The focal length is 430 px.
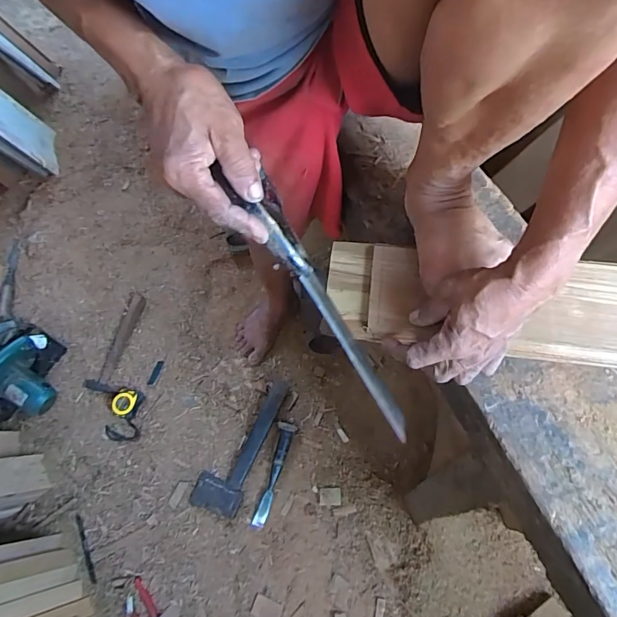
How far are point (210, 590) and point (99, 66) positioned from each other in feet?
6.503

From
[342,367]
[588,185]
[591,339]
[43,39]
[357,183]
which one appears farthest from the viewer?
[43,39]

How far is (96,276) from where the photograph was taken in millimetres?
1253

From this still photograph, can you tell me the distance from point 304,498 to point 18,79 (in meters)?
1.826

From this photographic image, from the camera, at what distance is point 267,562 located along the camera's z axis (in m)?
0.911

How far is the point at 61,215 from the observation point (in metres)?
1.378

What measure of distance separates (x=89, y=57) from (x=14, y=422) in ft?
5.104

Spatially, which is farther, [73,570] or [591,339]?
[73,570]

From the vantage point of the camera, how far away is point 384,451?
0.994 meters

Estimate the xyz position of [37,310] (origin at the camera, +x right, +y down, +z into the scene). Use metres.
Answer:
(-0.778, 0.004, 1.225)

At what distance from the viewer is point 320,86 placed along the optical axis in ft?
1.398

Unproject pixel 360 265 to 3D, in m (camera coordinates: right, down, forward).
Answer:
(0.061, -0.050, 0.498)

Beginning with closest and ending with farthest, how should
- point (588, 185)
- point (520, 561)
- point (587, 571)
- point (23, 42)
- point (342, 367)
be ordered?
point (588, 185)
point (587, 571)
point (520, 561)
point (342, 367)
point (23, 42)

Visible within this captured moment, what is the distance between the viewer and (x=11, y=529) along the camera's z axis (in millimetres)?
950

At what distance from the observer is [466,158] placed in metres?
0.372

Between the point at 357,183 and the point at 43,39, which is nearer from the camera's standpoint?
the point at 357,183

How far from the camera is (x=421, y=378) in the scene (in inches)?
40.80

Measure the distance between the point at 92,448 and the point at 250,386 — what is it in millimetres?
401

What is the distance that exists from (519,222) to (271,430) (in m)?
0.742

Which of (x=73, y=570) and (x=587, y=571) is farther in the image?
(x=73, y=570)

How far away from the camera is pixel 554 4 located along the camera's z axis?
189mm

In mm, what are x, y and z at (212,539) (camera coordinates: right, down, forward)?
(-212, 511, 945)

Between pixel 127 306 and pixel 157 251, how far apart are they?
0.218m
